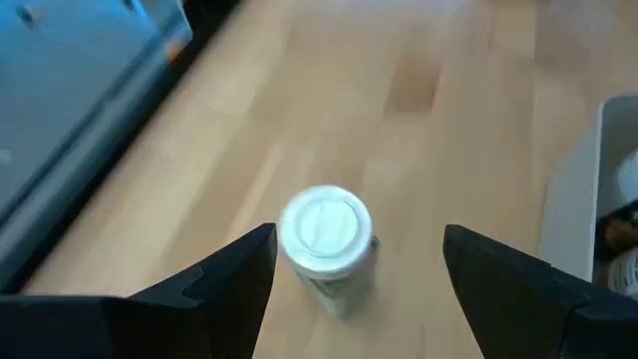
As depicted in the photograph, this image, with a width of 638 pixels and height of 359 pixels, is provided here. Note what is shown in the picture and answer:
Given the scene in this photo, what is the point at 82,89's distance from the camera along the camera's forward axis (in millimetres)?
379

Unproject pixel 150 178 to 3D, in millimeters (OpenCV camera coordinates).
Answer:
(-171, -5, 319)

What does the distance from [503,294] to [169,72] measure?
1.350ft

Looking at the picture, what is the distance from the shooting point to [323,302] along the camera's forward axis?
24.0 centimetres

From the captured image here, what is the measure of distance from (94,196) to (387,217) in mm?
283

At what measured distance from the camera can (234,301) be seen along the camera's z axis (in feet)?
0.237

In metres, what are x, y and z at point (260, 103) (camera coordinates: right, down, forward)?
(-0.068, -0.088, 0.356)

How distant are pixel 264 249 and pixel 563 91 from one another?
0.366 m

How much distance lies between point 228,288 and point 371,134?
269mm

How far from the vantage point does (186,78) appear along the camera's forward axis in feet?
1.282

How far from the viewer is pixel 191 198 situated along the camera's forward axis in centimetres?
30.2

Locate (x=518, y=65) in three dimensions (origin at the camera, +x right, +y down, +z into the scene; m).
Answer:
(0.214, -0.128, 0.346)

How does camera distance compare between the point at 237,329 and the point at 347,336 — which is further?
the point at 347,336

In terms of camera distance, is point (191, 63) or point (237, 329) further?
point (191, 63)

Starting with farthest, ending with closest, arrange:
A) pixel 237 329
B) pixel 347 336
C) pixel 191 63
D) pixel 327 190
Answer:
pixel 191 63 → pixel 347 336 → pixel 327 190 → pixel 237 329

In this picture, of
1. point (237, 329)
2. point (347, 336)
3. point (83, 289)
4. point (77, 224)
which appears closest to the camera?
point (237, 329)

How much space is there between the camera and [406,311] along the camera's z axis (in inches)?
9.19

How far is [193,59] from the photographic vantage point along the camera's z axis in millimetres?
404

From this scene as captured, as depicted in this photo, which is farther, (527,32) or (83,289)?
(527,32)

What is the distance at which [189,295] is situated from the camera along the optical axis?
61mm

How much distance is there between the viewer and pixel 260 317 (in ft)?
0.297

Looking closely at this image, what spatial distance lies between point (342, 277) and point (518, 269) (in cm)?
9.0

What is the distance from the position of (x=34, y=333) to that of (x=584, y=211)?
0.776 feet
